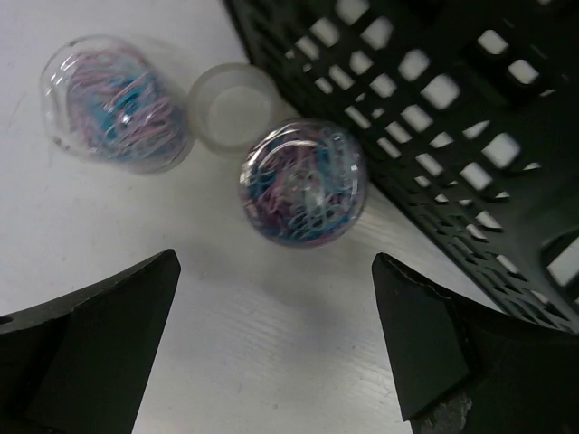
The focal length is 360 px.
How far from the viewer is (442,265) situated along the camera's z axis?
0.665 ft

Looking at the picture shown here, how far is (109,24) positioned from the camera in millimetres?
213

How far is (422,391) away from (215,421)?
0.16m

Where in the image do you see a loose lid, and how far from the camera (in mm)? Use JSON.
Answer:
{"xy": [233, 107], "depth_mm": 208}

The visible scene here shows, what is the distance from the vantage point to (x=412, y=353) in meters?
0.11

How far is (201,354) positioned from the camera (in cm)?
21.2

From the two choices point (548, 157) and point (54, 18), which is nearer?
point (548, 157)

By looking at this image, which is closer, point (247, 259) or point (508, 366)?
point (508, 366)

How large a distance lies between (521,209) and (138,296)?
12.3 centimetres

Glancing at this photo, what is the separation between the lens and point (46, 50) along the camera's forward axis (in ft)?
0.71

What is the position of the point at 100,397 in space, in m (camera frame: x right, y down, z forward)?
(-0.050, 0.046, 0.092)

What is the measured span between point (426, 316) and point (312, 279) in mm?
115

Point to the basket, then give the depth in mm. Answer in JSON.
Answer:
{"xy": [434, 117], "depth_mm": 109}

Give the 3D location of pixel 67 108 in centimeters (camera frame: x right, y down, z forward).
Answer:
(-10.7, -5.5, 16.9)

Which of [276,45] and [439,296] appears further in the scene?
[276,45]

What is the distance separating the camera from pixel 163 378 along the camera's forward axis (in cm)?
21.4

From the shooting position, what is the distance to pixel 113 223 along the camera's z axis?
0.705ft

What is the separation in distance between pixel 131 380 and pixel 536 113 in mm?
131

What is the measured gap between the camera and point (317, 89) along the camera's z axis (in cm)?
16.0
